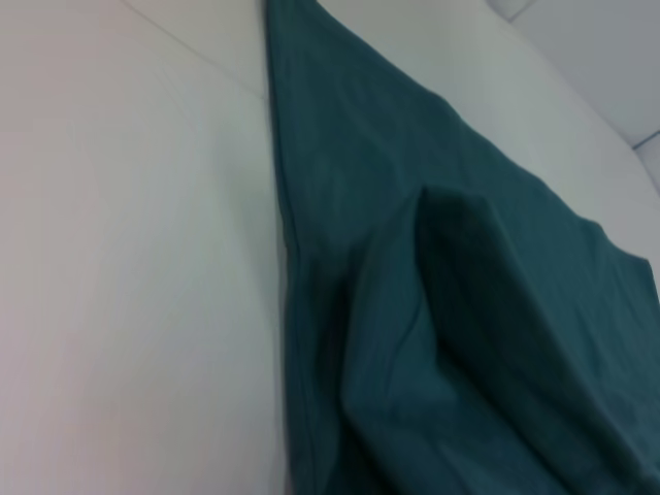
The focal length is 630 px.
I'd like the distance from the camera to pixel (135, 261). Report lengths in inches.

8.5 inches

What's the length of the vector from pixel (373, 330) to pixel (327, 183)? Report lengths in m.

0.094 metres

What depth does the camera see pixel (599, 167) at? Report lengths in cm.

84.7 centimetres

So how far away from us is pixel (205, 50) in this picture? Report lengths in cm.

32.0 centimetres

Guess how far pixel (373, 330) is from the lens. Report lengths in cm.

26.9 centimetres

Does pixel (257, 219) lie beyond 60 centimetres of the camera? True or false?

False

